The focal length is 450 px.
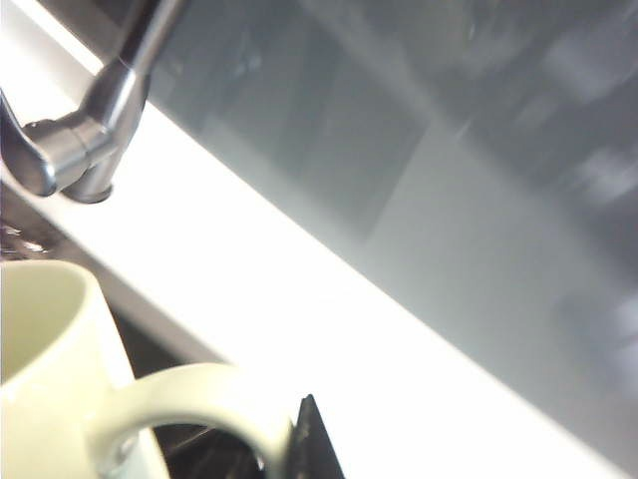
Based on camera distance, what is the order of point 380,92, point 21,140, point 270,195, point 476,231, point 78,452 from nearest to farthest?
point 78,452, point 21,140, point 380,92, point 476,231, point 270,195

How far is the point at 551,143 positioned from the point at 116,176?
35.8cm

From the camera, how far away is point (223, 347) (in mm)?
380

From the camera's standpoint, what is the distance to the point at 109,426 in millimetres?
78

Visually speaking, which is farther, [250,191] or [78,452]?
[250,191]

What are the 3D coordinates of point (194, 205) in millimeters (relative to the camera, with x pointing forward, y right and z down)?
(436, -125, -32)

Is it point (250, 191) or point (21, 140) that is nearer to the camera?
point (21, 140)

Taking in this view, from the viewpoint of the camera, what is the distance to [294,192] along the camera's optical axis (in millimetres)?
410

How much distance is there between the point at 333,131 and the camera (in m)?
0.36

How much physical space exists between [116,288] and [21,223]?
0.08 meters

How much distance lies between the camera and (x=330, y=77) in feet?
1.10

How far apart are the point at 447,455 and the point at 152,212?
36.4cm

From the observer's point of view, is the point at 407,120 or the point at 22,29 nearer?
the point at 407,120

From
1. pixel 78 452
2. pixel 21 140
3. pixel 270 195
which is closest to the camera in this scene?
pixel 78 452

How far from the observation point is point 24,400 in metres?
0.07

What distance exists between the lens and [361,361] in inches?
17.87

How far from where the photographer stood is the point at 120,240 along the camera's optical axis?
0.38 m

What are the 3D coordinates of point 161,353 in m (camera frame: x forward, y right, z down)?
(0.350, -0.125, 0.089)

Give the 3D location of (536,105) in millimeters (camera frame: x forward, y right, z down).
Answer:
(299, 139, -87)

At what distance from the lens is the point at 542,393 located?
45.2 cm

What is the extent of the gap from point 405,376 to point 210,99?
12.88 inches

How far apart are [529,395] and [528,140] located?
0.910 feet

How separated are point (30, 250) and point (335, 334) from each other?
0.27 meters
